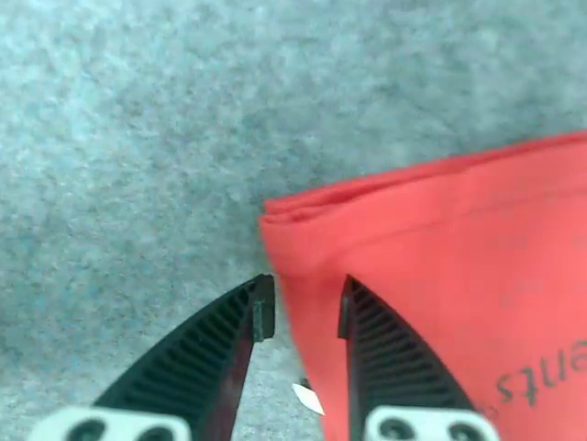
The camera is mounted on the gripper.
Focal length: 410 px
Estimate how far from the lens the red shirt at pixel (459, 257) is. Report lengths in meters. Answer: 0.135 m or so.
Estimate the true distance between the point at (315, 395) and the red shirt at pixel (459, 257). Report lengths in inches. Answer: ~2.9 in
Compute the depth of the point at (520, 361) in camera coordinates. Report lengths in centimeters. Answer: I'd say 14.8 cm.
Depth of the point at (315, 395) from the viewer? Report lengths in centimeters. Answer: It's about 15.6 cm away.
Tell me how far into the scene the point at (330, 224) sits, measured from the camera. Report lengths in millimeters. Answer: 126 mm or so.
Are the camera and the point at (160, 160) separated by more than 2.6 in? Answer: yep
